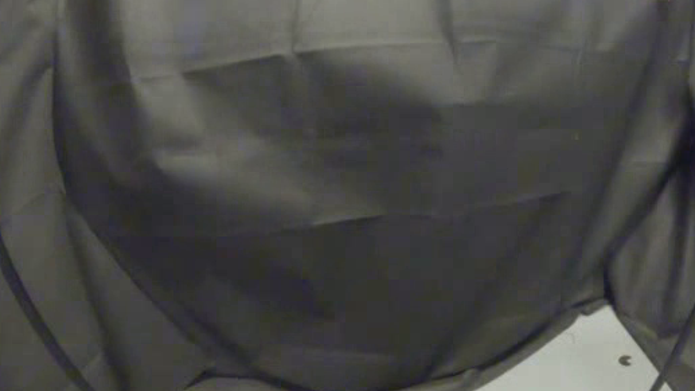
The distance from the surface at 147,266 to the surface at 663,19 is 148 cm.
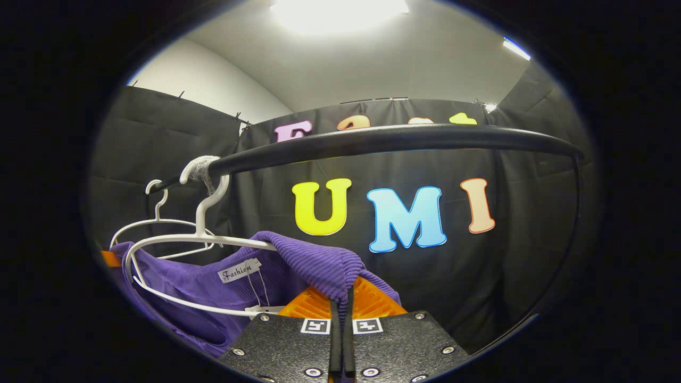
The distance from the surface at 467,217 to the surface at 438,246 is 22 cm.
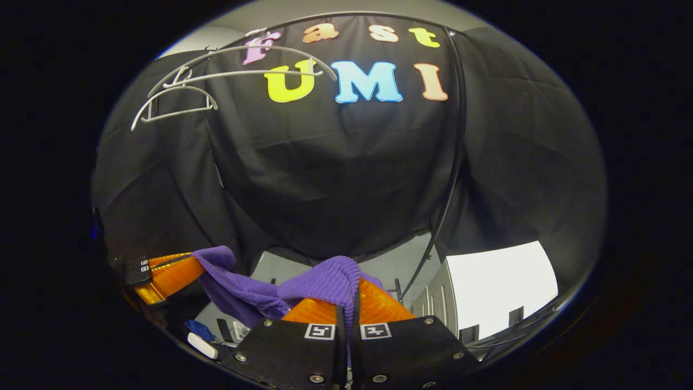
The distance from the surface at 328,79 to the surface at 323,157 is 51 cm.
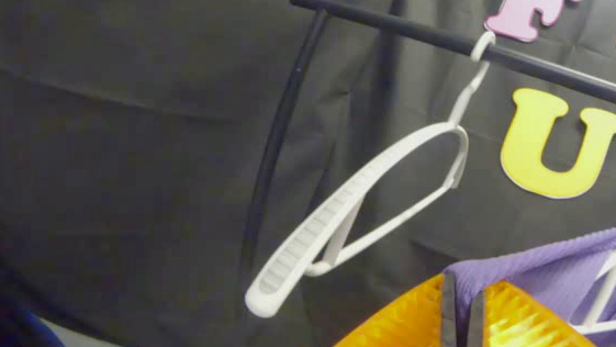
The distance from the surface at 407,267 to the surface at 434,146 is 39 cm.
